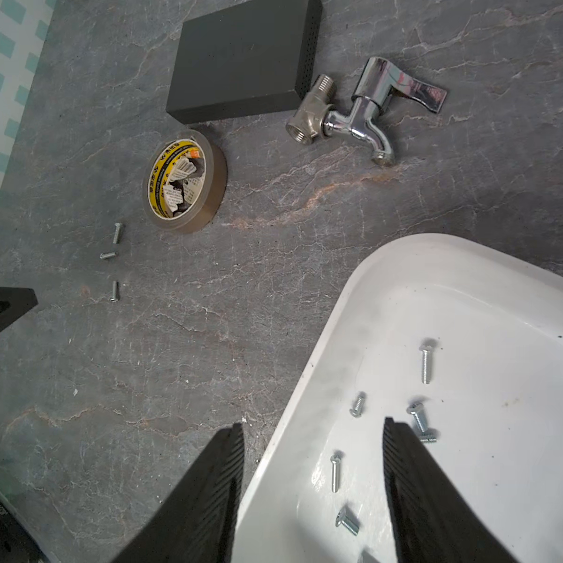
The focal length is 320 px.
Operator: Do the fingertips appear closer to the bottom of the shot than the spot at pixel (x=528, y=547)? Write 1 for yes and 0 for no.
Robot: 0
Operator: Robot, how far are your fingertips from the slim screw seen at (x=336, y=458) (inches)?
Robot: 6.0 inches
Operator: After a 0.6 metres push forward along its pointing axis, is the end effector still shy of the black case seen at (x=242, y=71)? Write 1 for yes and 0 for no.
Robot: 0
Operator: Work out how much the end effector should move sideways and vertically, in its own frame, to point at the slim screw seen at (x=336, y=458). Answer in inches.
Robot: 0.6 inches right, 5.0 inches down
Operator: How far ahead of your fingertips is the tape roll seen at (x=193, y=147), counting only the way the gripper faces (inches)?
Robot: 11.4 inches
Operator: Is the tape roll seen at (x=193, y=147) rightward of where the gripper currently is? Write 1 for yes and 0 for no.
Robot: 0
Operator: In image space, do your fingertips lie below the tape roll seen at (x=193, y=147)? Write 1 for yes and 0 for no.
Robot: 1
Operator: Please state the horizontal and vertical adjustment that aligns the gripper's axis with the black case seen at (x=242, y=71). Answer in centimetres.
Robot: 7.1 centimetres left, 11.3 centimetres up
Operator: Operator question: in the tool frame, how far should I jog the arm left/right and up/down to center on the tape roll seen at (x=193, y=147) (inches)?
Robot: 5.1 inches left, 1.9 inches up
